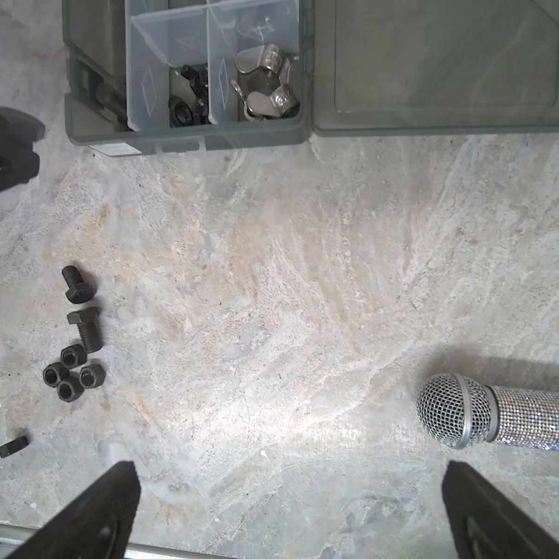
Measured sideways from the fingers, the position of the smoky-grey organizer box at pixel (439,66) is 122 mm right.
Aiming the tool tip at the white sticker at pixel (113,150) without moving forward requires 152 mm left and 73 mm up.
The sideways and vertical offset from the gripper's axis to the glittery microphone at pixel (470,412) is 126 mm right and 73 mm down.
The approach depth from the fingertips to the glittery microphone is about 96 mm.
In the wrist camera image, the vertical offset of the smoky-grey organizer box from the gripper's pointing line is 130 mm up.
